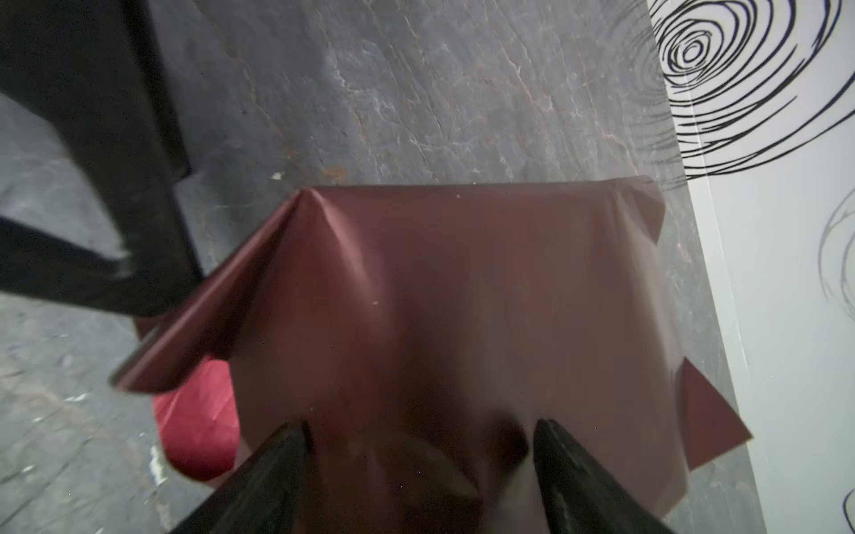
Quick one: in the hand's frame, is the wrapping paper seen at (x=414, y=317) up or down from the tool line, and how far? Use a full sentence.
Relative to where the jaws point in the wrist view, the wrapping paper seen at (x=414, y=317) is 1.5 inches up.
